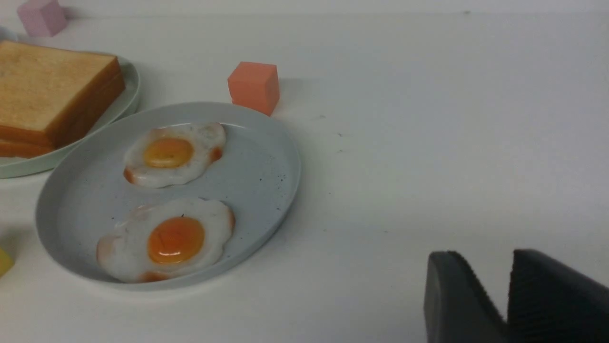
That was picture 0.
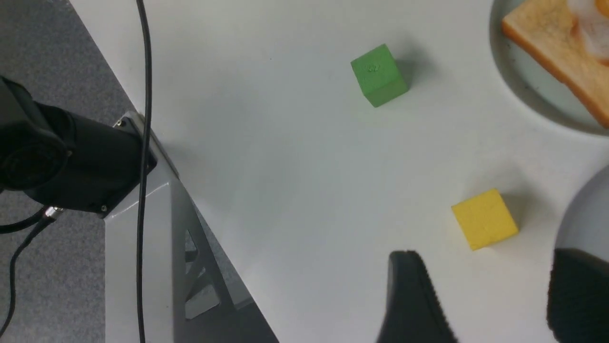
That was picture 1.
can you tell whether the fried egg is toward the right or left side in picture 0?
left
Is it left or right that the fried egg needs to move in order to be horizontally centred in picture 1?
left
